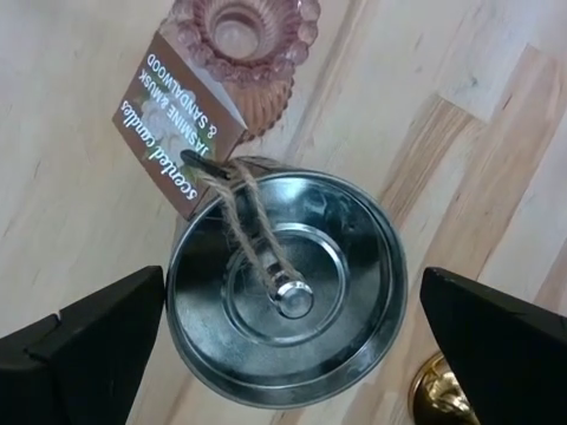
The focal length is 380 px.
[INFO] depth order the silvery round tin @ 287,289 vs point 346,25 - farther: point 346,25
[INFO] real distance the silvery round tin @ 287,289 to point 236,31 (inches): 2.9
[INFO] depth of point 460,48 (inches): 8.1
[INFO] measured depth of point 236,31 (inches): 4.2
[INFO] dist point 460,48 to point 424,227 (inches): 3.8
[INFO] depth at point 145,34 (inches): 6.6
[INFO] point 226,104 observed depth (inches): 3.8
